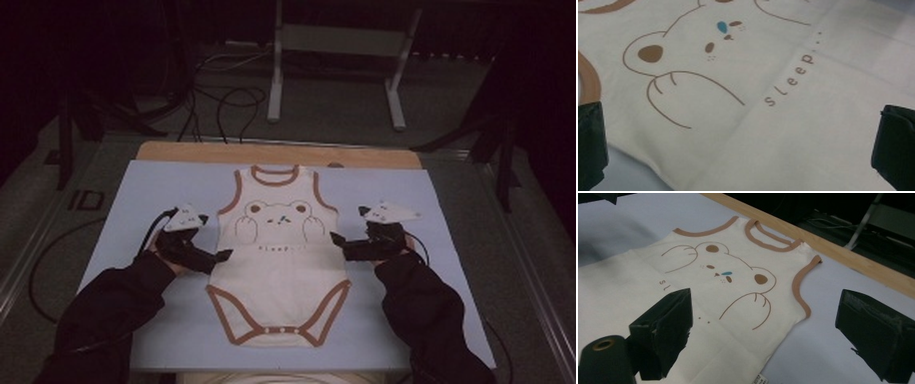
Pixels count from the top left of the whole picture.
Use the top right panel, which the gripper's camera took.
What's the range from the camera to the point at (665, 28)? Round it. ~25 centimeters.
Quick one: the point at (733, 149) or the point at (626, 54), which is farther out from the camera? The point at (626, 54).
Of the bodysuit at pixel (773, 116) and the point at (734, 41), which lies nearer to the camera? The bodysuit at pixel (773, 116).
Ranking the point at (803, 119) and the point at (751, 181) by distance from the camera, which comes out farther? The point at (803, 119).
